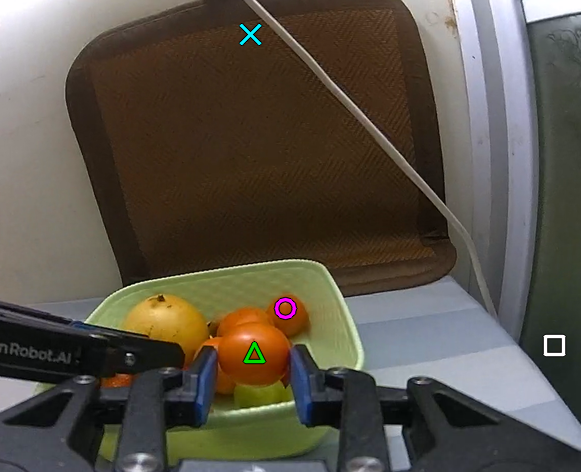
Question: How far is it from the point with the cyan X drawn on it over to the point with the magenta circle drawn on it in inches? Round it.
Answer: Looks like 9 inches.

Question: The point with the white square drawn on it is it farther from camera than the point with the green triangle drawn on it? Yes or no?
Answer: Yes.

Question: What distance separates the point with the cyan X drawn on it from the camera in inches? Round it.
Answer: The point with the cyan X drawn on it sits about 11 inches away.

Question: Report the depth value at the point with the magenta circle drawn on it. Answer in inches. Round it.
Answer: It's 10 inches away.

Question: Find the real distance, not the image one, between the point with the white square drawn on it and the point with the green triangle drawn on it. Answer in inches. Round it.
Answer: Around 10 inches, point to point.

